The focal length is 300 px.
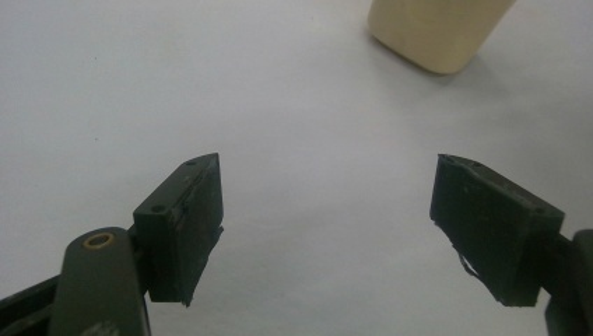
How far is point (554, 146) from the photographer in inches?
8.10

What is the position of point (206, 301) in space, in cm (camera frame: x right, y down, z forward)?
(-3.7, 5.5, 12.4)

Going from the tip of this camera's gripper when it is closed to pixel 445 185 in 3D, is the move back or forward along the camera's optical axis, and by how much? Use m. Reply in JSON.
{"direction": "back", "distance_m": 0.018}

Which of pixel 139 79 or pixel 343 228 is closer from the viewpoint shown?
pixel 343 228

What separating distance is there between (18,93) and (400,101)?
0.745ft

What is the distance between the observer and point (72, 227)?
0.131 metres

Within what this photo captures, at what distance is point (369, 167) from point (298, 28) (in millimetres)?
131

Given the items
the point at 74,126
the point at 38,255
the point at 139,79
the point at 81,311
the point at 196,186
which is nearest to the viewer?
the point at 81,311

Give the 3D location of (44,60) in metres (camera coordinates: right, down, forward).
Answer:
(-0.151, -0.064, 0.180)

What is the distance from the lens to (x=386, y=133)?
18.9 centimetres

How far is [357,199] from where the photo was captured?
16.1cm

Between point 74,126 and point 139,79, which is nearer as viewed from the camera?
point 74,126

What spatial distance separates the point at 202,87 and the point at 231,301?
0.126 metres

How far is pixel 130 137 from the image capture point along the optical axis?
160 mm

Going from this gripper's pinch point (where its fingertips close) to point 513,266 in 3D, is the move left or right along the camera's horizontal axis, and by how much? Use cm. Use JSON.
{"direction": "right", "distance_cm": 4.0}

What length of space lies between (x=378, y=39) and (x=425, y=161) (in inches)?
4.61

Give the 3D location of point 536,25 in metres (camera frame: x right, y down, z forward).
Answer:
(0.237, -0.140, 0.297)

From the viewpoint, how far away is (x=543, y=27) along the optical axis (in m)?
0.298

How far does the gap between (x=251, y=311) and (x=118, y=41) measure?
189 millimetres

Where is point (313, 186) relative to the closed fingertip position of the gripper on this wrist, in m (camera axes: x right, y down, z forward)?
(-0.001, 0.008, 0.049)

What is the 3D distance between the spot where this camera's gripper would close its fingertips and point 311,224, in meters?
0.045

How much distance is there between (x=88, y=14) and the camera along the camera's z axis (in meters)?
0.208

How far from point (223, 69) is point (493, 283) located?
0.600 ft

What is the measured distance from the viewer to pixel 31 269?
0.396 feet

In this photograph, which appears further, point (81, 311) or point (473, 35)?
point (473, 35)

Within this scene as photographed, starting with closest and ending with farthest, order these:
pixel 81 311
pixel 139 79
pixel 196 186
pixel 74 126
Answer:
1. pixel 81 311
2. pixel 196 186
3. pixel 74 126
4. pixel 139 79

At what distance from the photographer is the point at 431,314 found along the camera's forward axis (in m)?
0.134
